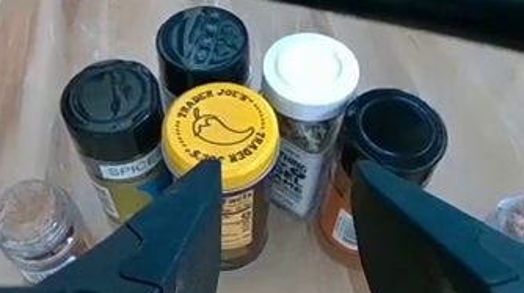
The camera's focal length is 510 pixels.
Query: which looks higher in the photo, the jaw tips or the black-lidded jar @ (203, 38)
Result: the black-lidded jar @ (203, 38)
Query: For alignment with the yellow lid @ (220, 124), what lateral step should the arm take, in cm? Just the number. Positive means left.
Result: 2
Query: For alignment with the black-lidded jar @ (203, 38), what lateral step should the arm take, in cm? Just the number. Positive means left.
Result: 3
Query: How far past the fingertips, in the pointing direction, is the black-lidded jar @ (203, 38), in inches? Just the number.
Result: 5
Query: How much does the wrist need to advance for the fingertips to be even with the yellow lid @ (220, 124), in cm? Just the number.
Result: 10
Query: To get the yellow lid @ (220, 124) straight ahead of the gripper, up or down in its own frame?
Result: down
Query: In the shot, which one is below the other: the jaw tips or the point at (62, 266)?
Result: the point at (62, 266)
